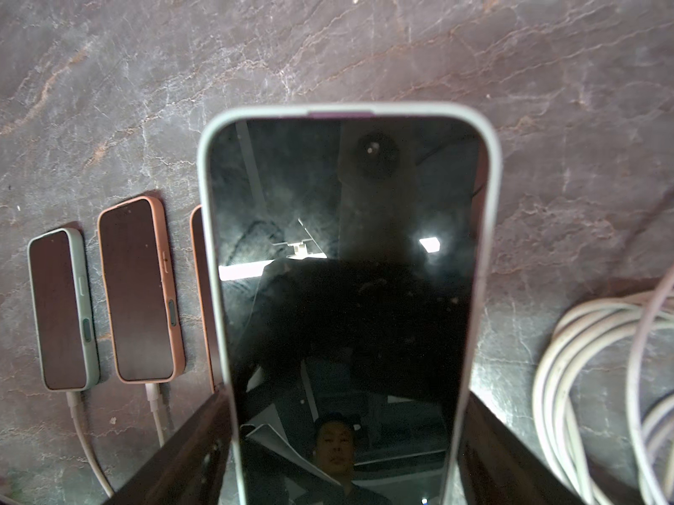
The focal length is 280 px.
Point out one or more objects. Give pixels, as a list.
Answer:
- phone (345, 244)

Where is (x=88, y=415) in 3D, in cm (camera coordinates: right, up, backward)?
(-25.4, -15.6, -29.2)

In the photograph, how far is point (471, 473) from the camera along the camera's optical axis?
0.08m

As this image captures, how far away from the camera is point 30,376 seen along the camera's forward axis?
1.066ft

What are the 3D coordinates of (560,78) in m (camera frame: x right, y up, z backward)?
(0.126, 0.092, -0.158)

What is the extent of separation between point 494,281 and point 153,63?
0.33 meters

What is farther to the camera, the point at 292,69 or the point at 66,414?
the point at 66,414

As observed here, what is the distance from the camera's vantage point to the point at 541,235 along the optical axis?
162 mm

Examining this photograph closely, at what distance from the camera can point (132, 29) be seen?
26.9cm

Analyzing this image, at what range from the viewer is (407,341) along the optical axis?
8.8 centimetres

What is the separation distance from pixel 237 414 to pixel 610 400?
0.622ft

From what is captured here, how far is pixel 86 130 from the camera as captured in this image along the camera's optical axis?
0.29 metres

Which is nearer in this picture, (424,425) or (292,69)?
(424,425)

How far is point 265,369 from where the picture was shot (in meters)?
0.10

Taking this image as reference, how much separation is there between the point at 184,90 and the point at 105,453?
0.34 m

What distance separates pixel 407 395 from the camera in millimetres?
92

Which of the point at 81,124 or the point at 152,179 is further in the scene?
the point at 81,124

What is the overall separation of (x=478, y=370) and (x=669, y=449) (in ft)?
0.28
